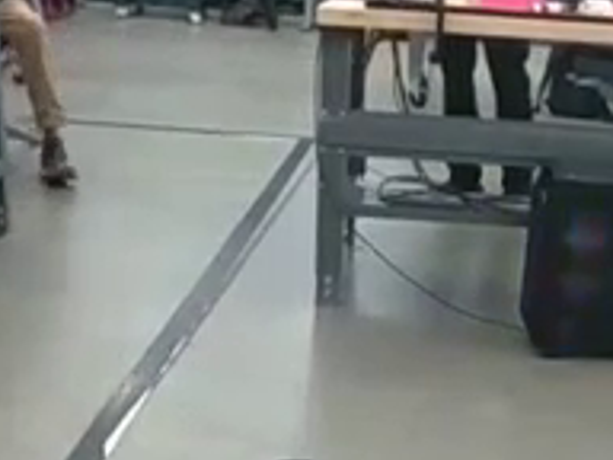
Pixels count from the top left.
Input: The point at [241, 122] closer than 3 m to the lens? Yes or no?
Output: no
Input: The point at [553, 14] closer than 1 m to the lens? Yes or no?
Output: no
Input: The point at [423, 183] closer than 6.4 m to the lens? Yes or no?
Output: yes
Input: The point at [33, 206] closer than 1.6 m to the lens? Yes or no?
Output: no
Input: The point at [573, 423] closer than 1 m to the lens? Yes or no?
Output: no
